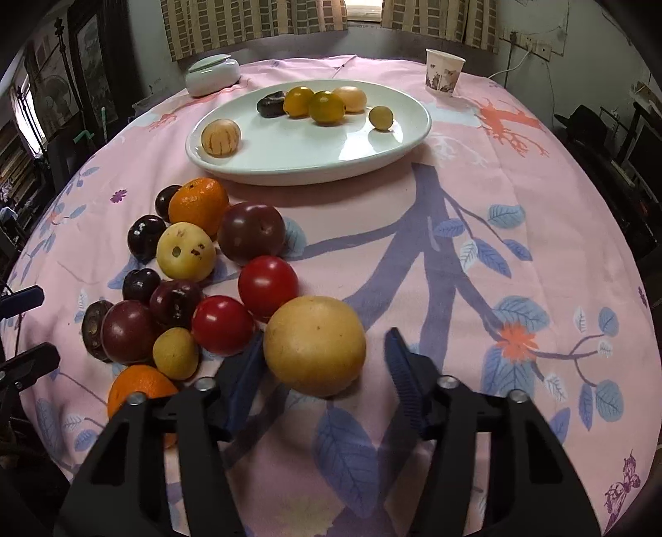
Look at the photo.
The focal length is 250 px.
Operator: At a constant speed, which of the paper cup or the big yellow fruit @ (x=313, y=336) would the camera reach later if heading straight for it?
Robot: The paper cup
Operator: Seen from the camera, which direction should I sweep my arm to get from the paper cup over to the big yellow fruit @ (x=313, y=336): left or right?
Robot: Left
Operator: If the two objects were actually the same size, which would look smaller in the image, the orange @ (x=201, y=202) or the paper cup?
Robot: The paper cup
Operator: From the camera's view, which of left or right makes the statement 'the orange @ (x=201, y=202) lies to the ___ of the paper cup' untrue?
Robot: Right
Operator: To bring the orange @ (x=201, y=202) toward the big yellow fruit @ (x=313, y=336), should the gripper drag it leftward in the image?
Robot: No
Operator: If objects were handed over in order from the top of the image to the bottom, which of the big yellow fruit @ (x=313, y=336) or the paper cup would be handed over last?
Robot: The big yellow fruit
